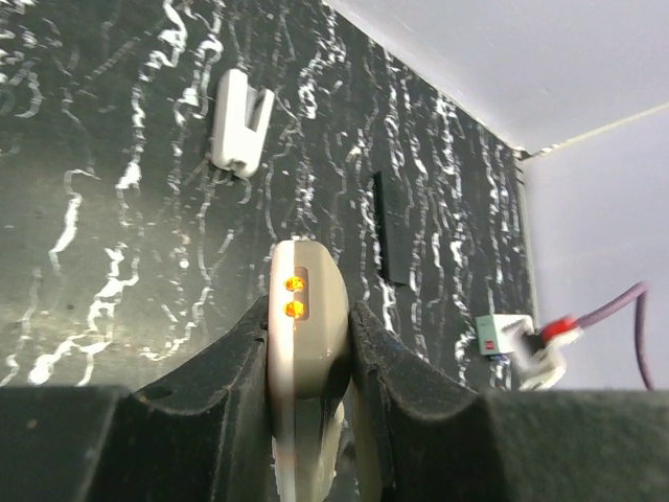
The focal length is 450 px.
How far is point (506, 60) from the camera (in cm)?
73.5
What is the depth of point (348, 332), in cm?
12.2
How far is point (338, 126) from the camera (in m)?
0.57
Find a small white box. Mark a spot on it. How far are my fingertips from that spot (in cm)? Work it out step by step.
Where the fingertips would meet: at (312, 309), depth ≈ 14.9 cm
Small white box: at (496, 335), depth ≈ 64.7 cm
Forward = object depth - fingertip depth = 64.7 - 14.9 = 49.8 cm
Right of the fingertips ≈ 25.5 cm
Down from the fingertips ≈ 9.7 cm
Straight-line distance = sqrt(forward^2 + right^2 + down^2) = sqrt(49.8^2 + 25.5^2 + 9.7^2) = 56.8 cm
